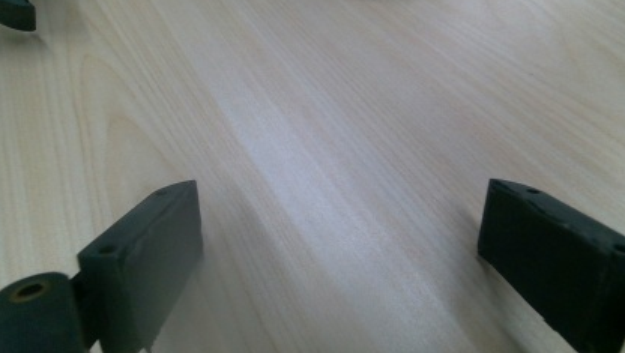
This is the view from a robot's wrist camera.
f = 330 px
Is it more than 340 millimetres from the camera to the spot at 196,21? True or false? False.
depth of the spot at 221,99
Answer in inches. It's roughly 5.2 inches from the lens.
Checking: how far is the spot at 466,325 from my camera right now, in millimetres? Roughly 90 millimetres.
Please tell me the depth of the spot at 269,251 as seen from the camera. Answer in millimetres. Somewhere near 102 millimetres.
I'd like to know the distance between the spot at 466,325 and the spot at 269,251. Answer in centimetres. Somewhere around 6.0 centimetres.
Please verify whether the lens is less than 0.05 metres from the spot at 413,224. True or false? False.
